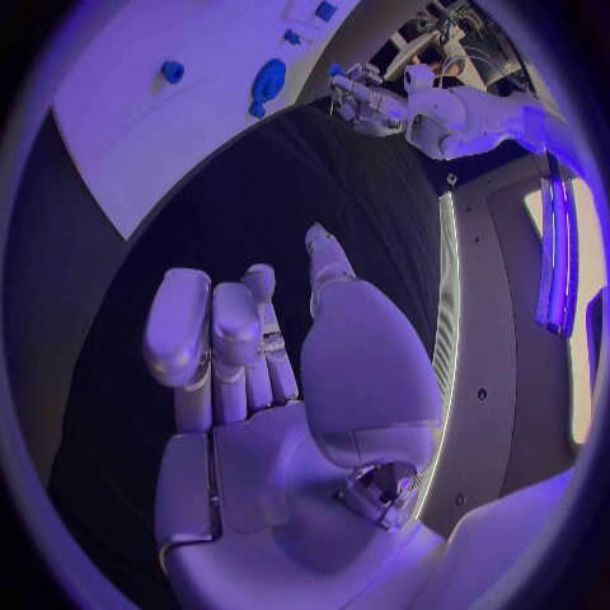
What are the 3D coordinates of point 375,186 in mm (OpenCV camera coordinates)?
(500, -624, 972)

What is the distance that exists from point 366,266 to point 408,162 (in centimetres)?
152.7

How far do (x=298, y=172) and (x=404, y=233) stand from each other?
2.946 ft

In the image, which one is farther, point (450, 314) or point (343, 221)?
point (450, 314)

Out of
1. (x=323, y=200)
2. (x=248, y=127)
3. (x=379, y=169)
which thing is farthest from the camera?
(x=379, y=169)

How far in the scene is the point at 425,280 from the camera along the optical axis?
3.916ft

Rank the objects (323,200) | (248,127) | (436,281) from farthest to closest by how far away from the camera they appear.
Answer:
(436,281)
(323,200)
(248,127)

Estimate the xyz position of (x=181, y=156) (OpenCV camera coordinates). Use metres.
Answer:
(-0.146, -0.143, 0.148)

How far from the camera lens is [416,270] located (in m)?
1.121

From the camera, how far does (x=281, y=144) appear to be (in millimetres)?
640

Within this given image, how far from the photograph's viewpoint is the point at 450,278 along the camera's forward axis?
144.0 cm

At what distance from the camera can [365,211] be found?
2.850ft

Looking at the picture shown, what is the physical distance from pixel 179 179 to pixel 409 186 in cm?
183.1

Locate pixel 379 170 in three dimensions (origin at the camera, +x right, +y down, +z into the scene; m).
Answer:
(0.584, -0.783, 1.040)

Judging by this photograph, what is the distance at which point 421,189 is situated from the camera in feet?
4.853

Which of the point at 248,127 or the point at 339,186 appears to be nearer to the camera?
the point at 248,127

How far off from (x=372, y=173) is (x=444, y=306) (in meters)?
1.233

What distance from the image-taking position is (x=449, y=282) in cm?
142.2

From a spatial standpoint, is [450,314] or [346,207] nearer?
[346,207]

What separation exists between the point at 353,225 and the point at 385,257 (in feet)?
0.921

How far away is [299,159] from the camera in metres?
0.680

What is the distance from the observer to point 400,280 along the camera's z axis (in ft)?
3.251

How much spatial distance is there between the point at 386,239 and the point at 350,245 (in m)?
0.364
